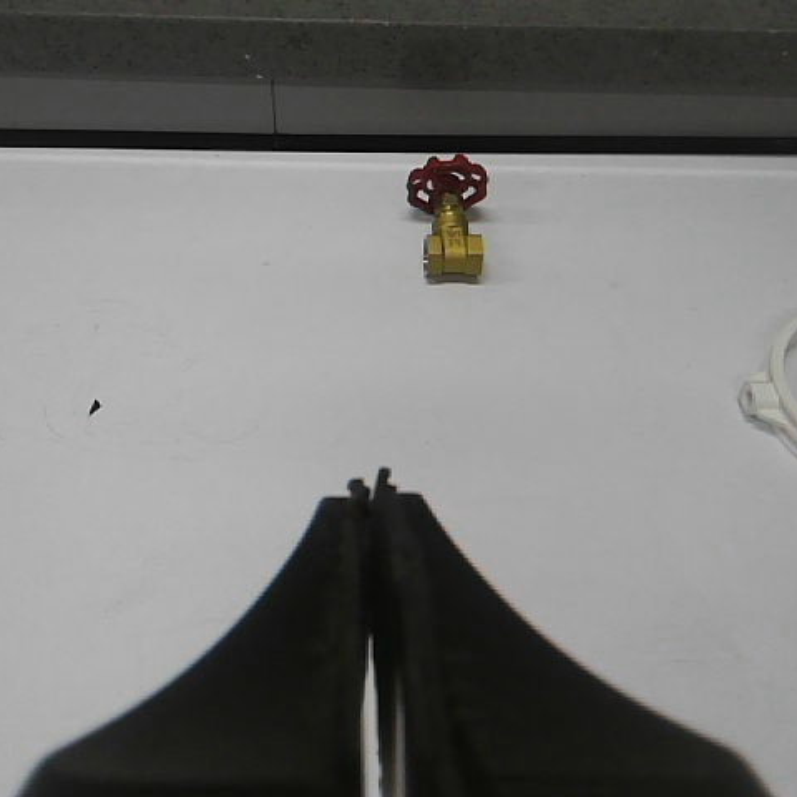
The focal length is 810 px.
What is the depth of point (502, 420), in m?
0.42
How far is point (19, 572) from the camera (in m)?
0.36
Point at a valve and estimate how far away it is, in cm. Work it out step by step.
Position in the image: (444, 190)
Edge pixels: (447, 160), (447, 279)
Apparent span = 279 − 160 = 119 px
Actual span ≈ 7.2 cm
Depth = focal length × actual span ÷ apparent span = 810 × 7.2 ÷ 119 = 49.0 cm
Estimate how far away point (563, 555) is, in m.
0.37
